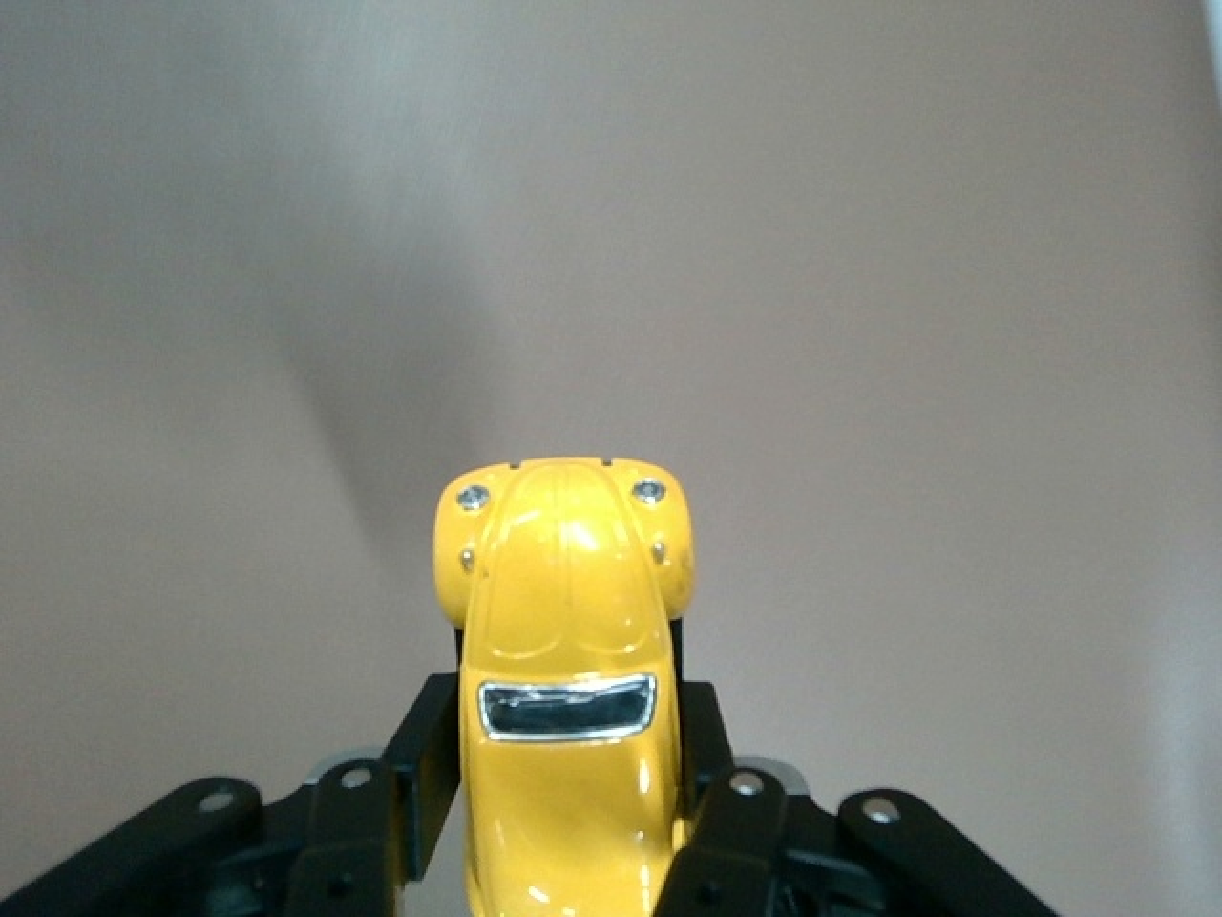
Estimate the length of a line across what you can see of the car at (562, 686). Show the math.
Real size ~ 3.8 cm
Edges: (459, 686), (676, 686)
Size in the image = 676 - 459 = 217 px
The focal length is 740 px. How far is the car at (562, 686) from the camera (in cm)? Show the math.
Depth = focal length * real size / size in the image = 740 * 3.8 / 217 = 13.0 cm
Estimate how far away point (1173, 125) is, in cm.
33.3
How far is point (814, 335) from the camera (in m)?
0.304
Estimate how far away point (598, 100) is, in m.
0.276
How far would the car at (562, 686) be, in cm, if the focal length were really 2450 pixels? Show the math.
Depth = focal length * real size / size in the image = 2450 * 3.8 / 217 = 42.9 cm
